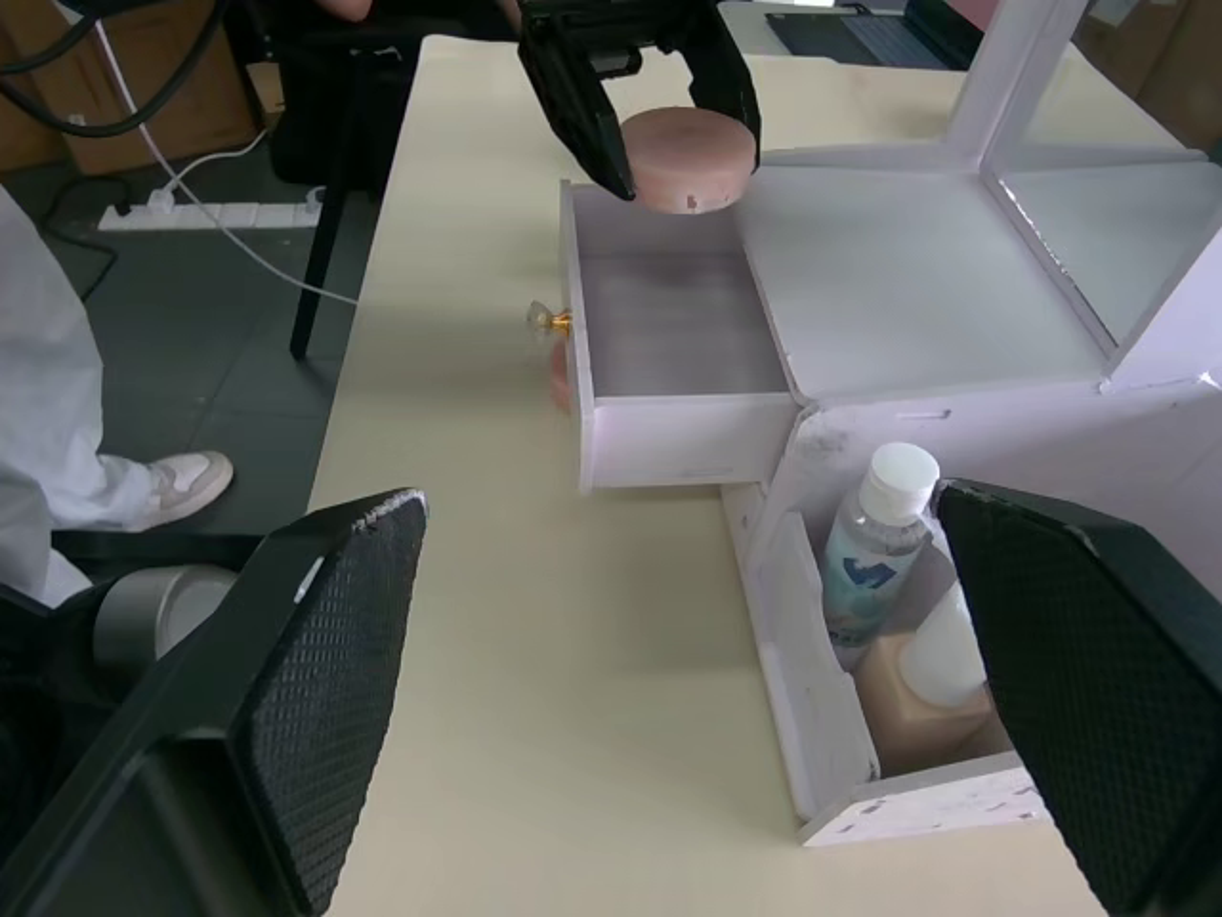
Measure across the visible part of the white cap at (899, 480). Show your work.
True size: about 2.8 cm
Opposite edges: (883, 521), (914, 445)
Size in pixels = sqrt((914 - 883)^2 + (521 - 445)^2) = 82 px
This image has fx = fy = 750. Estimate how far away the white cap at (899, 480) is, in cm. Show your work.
Depth = focal length * true size / size in pixels = 750 * 2.8 / 82 = 25.6 cm
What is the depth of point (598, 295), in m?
0.35
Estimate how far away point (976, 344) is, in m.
0.28
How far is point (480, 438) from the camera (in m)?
0.39
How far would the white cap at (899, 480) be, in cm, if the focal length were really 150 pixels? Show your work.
Depth = focal length * true size / size in pixels = 150 * 2.8 / 82 = 5.1 cm
